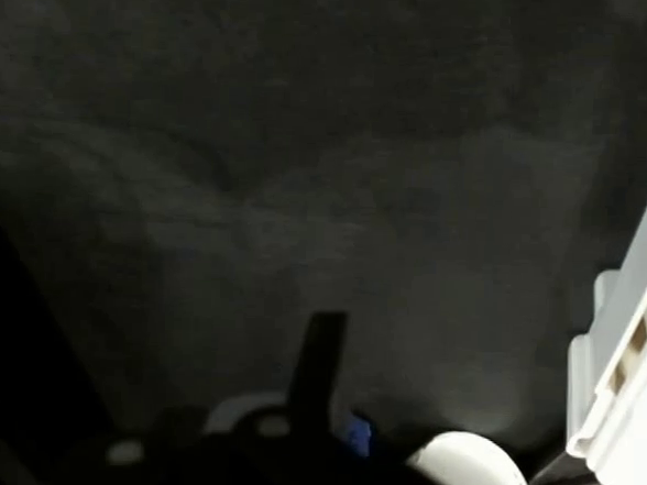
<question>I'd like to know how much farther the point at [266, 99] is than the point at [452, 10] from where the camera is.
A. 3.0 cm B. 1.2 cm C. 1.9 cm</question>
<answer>A.</answer>
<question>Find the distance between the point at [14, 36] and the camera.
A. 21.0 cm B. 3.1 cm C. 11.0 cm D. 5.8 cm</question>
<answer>A.</answer>
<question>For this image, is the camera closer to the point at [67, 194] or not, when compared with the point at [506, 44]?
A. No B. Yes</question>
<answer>A.</answer>
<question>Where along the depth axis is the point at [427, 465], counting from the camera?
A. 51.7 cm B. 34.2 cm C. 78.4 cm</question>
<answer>B.</answer>
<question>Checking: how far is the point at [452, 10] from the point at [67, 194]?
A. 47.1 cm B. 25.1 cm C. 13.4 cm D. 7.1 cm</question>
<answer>C.</answer>
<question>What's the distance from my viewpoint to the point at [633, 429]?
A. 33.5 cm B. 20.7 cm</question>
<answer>B.</answer>
